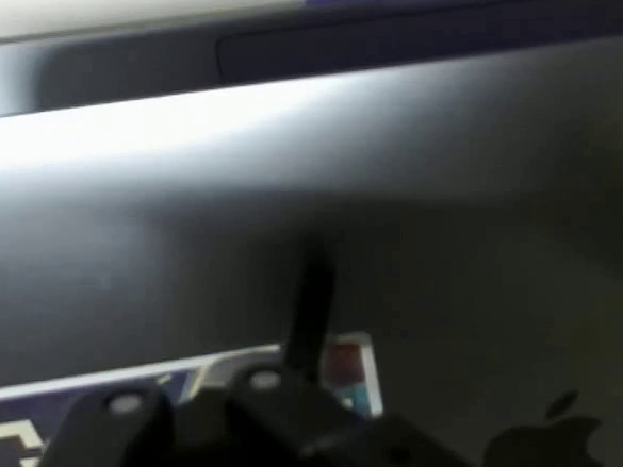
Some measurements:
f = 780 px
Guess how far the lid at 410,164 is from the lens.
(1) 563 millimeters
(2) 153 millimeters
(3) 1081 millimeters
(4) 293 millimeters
2
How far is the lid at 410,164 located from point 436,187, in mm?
7 millimeters
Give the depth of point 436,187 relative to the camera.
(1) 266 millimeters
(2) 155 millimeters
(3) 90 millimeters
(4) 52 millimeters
2
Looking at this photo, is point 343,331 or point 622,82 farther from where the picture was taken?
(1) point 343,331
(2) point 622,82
1
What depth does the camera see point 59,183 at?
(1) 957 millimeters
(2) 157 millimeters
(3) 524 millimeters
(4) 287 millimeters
2
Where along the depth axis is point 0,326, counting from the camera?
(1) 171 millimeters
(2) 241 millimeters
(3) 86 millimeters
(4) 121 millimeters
1
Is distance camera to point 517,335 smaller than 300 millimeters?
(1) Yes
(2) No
1
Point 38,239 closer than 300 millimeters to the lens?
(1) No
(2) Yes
2
